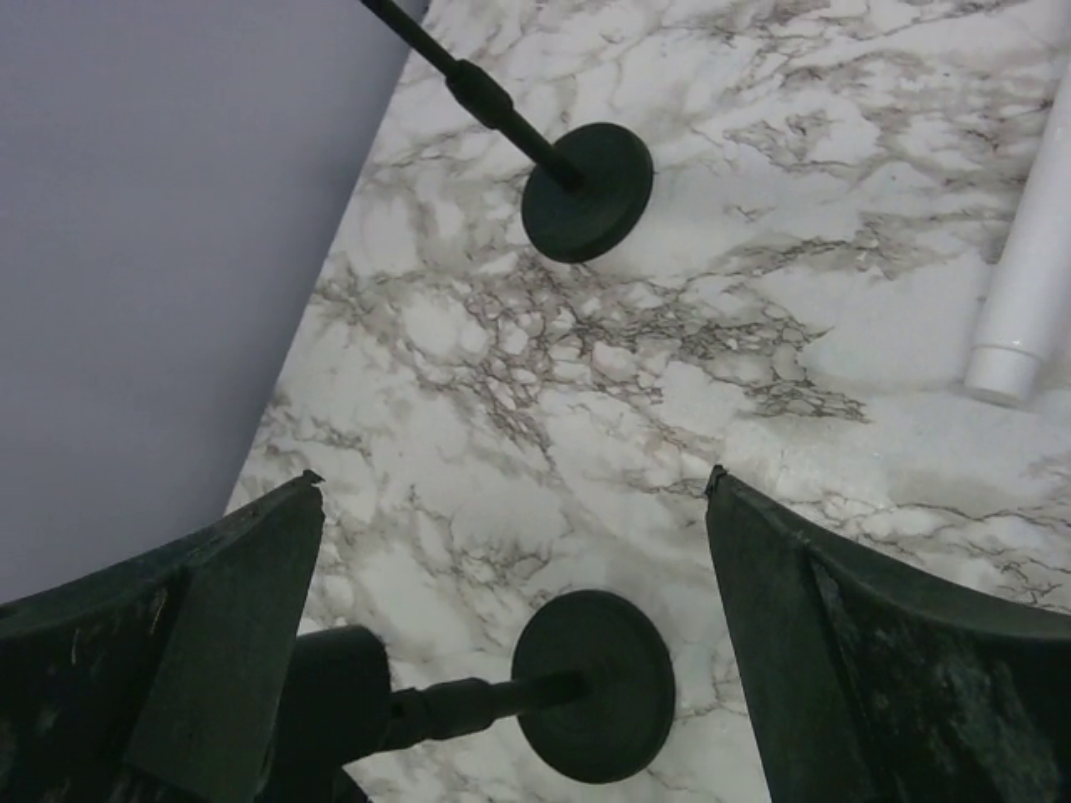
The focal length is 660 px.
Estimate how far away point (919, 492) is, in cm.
32.8
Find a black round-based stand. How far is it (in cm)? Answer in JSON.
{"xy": [571, 225], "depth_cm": 48.3}
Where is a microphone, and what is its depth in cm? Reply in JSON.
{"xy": [589, 184], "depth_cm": 47.9}
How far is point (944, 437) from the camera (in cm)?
32.7
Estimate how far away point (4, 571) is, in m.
0.595
